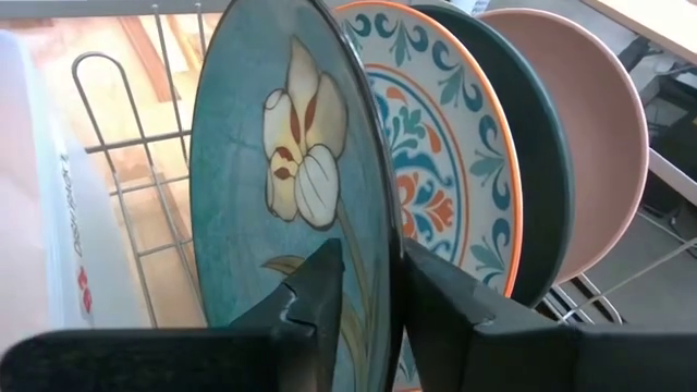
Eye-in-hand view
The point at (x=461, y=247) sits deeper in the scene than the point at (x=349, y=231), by 3.8 cm.
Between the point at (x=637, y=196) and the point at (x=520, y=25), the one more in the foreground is the point at (x=637, y=196).
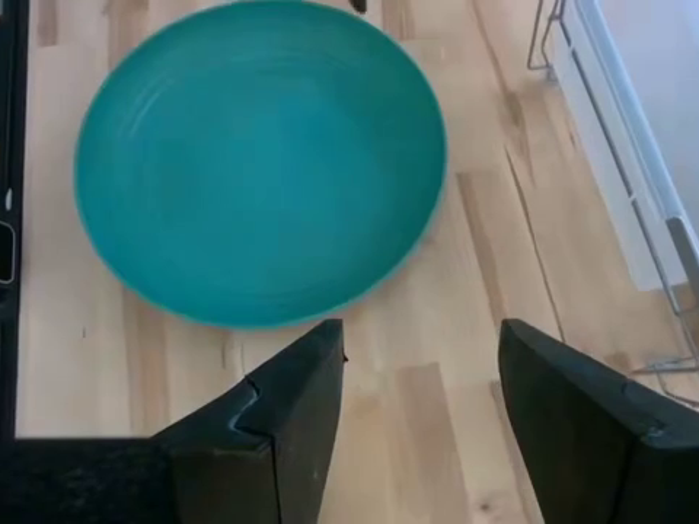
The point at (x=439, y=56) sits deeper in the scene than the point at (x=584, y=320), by 7.0 cm.
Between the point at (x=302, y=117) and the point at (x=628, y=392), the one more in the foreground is the point at (x=628, y=392).
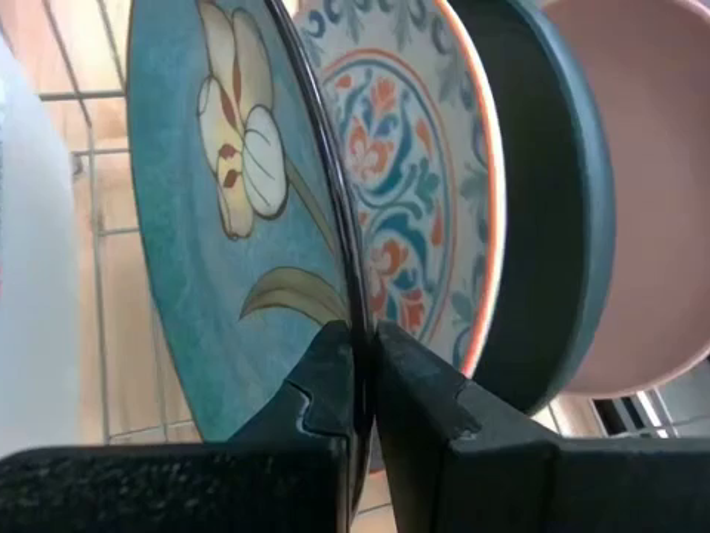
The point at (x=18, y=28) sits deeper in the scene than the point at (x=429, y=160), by 19.4 cm.
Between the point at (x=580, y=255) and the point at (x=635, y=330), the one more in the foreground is the point at (x=580, y=255).
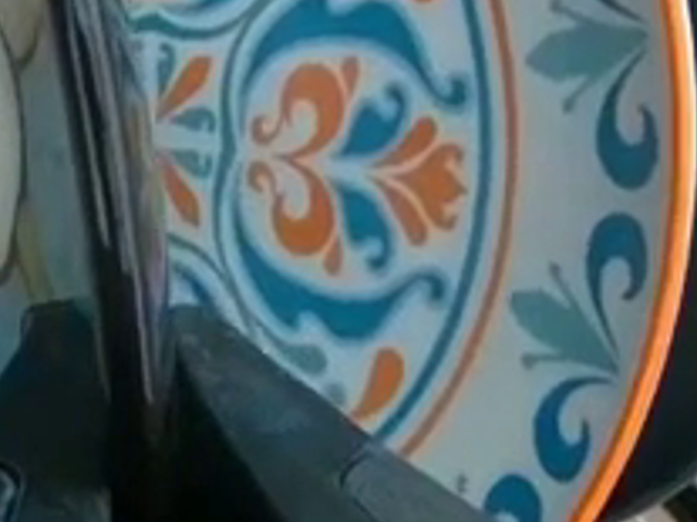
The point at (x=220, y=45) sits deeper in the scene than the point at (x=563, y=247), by 3.5 cm.
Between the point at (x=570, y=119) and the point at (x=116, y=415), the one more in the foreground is the point at (x=116, y=415).
